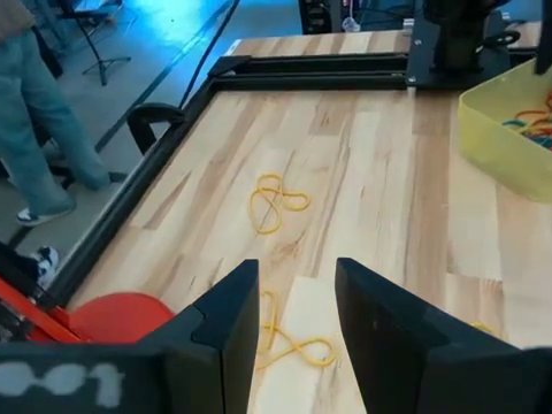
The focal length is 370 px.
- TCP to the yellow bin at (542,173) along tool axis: 22.8 cm
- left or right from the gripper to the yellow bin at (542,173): right
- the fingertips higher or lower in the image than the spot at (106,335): higher
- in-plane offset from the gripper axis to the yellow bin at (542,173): 23.6 cm right, then 2.5 cm down
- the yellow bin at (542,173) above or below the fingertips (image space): above
